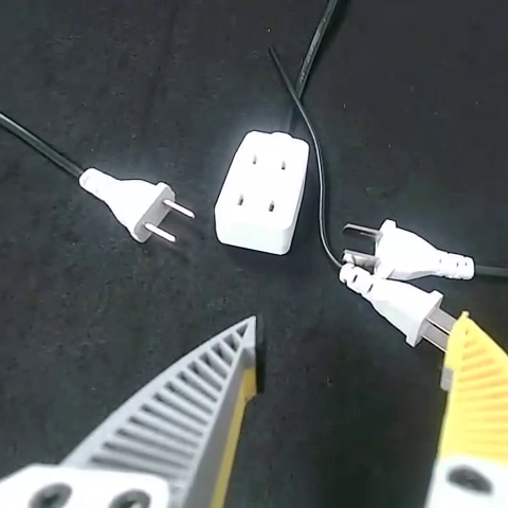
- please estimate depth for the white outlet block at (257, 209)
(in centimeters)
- 17.9 cm.
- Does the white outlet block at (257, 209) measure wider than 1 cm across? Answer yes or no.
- yes
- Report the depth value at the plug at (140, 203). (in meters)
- The plug at (140, 203) sits about 0.189 m away.
